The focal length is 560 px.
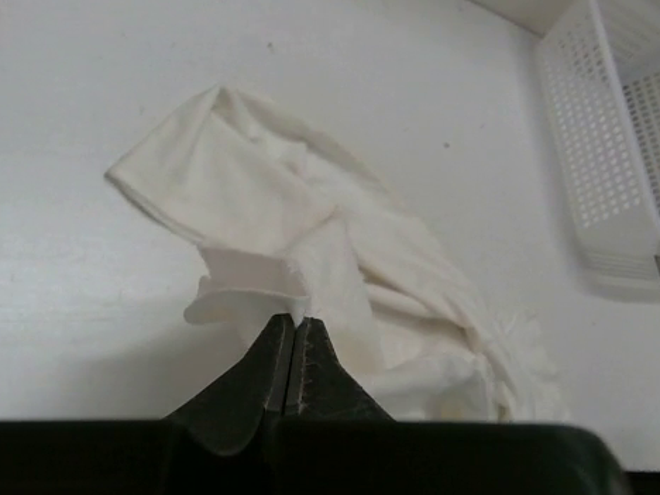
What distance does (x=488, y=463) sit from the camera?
32mm

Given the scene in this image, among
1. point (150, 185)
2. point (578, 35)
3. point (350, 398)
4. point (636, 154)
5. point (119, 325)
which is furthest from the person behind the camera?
point (578, 35)

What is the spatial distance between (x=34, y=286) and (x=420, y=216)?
327 mm

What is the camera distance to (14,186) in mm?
321

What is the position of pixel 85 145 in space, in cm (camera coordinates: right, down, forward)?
(-15.7, -6.5, 35.4)

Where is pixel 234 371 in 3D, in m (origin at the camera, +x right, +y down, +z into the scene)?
(-0.018, 0.023, 0.102)

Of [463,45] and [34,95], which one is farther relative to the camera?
[463,45]

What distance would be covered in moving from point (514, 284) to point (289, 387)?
0.507 meters

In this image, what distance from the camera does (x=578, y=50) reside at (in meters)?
0.670

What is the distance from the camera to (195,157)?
1.303ft

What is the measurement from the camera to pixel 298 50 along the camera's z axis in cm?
49.0

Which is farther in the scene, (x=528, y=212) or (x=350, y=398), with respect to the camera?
(x=528, y=212)

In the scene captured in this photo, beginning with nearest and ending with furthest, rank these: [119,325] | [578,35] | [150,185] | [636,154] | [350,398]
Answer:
1. [350,398]
2. [119,325]
3. [150,185]
4. [636,154]
5. [578,35]

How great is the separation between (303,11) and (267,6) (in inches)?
1.55

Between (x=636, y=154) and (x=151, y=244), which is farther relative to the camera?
(x=636, y=154)

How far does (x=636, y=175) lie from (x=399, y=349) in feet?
1.091

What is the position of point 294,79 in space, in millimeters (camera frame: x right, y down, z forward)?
(-31, -142, 476)

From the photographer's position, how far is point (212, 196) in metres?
0.394

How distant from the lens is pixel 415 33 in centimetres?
59.7

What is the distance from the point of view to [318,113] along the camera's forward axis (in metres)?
0.480

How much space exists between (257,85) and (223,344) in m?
0.214

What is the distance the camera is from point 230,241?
39.1cm

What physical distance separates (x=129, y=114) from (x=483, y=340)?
1.124ft
